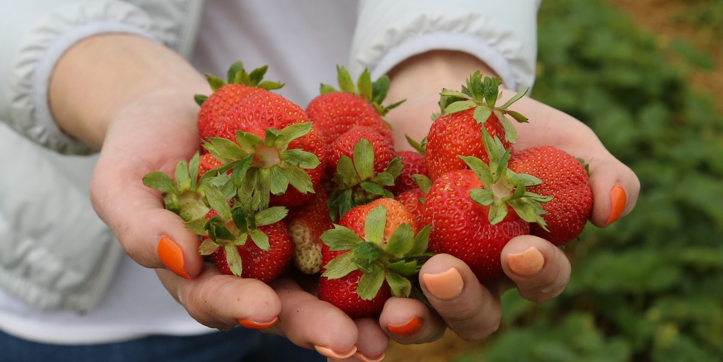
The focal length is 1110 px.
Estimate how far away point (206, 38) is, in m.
0.579
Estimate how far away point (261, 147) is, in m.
0.421
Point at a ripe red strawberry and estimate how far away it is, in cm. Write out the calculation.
Location: (481, 211)
Edge pixels: (453, 254), (508, 153)
Size in the image = √((508 − 453)² + (254 − 153)²) = 115 px
Actual size ≈ 4.3 cm
Depth = focal length × actual size / size in the image = 1110 × 4.3 / 115 = 41.5 cm
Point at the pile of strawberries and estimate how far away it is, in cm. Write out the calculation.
Location: (364, 185)
Edge pixels: (143, 181), (591, 196)
Size in the image = √((591 − 143)² + (196 − 181)²) = 448 px
Actual size ≈ 17.3 cm
Depth = focal length × actual size / size in the image = 1110 × 17.3 / 448 = 42.9 cm
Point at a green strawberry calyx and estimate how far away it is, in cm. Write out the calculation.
Location: (264, 160)
Edge pixels: (203, 147), (318, 164)
Size in the image = √((318 − 203)² + (164 − 147)²) = 116 px
Actual size ≈ 4.4 cm
Depth = focal length × actual size / size in the image = 1110 × 4.4 / 116 = 42.1 cm
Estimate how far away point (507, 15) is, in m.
0.530
